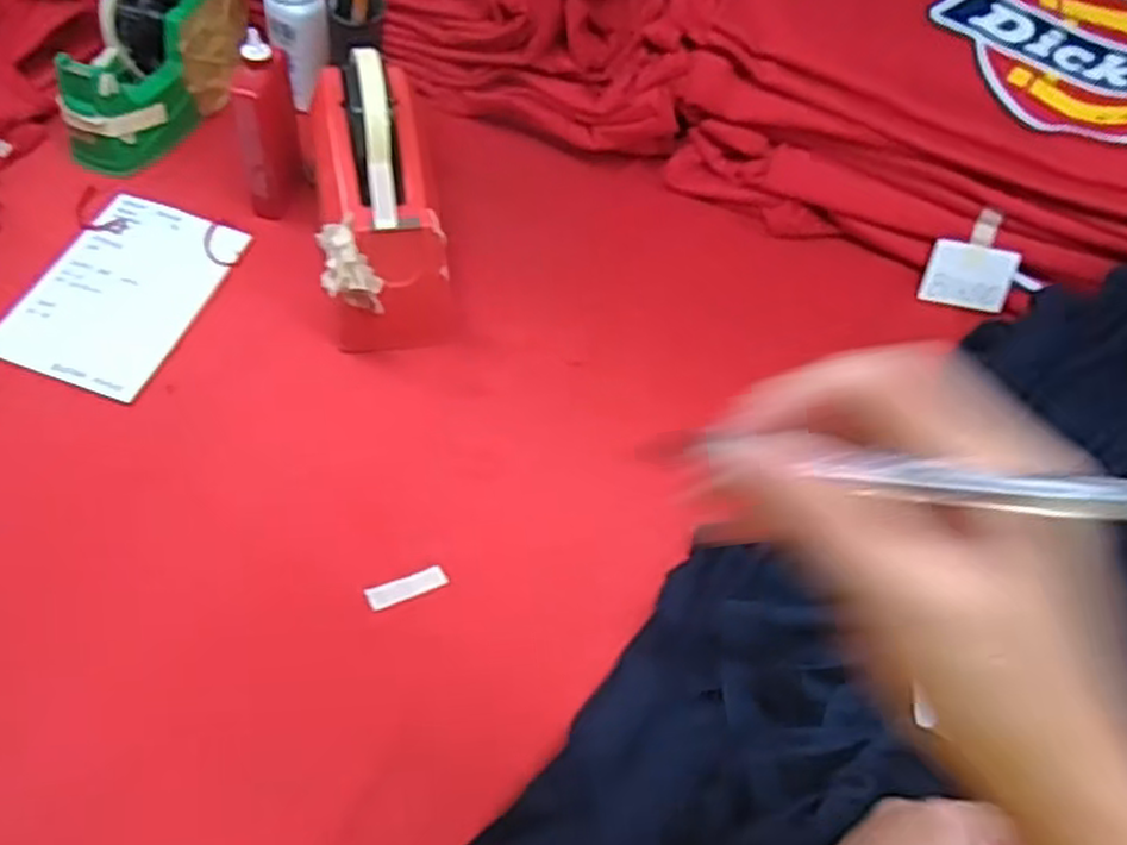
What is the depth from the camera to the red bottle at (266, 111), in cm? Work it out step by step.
Edges: (246, 30), (285, 212)
Real span parallel to the image plane ≈ 12.7 cm
Span in pixels = sqrt((285 - 246)^2 + (212 - 30)^2) = 186 px
Focal length ≈ 910 px
Depth = focal length * real span / span in pixels = 910 * 12.7 / 186 = 62.1 cm
